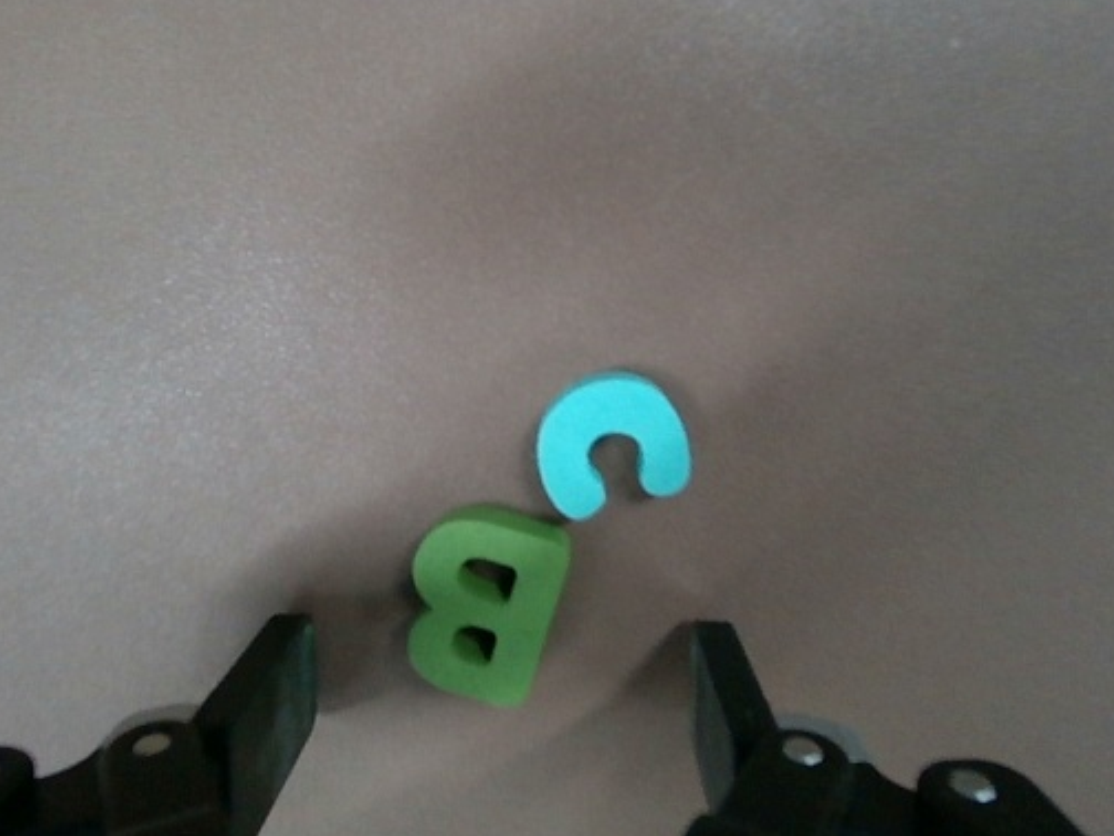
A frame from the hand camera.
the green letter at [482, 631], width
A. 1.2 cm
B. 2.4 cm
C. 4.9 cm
B.
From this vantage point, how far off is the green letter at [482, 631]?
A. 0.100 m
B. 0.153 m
B.
